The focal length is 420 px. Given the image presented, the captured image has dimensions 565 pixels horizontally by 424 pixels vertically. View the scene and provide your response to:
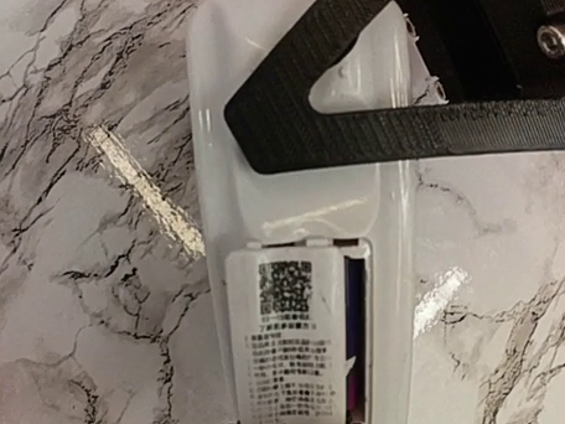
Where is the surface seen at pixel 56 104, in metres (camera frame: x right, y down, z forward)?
(-0.093, -0.044, 0.151)

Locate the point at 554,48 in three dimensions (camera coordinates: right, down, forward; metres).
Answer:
(0.049, -0.030, 0.061)

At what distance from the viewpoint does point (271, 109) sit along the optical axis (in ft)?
0.243

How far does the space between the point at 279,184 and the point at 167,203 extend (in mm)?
81

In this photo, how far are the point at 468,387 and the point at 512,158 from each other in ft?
0.360

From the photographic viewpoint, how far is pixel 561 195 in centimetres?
18.4

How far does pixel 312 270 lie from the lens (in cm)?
8.3

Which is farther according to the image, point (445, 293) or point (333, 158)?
point (445, 293)

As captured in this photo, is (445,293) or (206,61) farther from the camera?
(445,293)

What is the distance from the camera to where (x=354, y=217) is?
8.4cm

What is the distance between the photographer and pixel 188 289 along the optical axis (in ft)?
0.489

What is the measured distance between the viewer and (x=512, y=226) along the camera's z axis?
0.576 ft

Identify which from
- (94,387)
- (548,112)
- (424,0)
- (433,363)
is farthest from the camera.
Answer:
(433,363)

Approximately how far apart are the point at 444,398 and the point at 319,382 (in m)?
0.107

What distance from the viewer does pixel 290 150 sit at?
0.246 ft

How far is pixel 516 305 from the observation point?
17.0cm

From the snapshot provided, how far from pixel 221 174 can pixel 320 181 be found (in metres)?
0.020

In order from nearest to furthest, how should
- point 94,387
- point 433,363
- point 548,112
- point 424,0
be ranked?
point 548,112 → point 424,0 → point 94,387 → point 433,363

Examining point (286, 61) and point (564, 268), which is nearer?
point (286, 61)

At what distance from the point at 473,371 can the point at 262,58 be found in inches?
6.16

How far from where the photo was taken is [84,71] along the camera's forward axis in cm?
15.6

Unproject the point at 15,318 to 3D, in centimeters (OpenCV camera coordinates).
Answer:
(-10.3, 4.0, 13.6)

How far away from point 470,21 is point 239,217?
2.90 inches
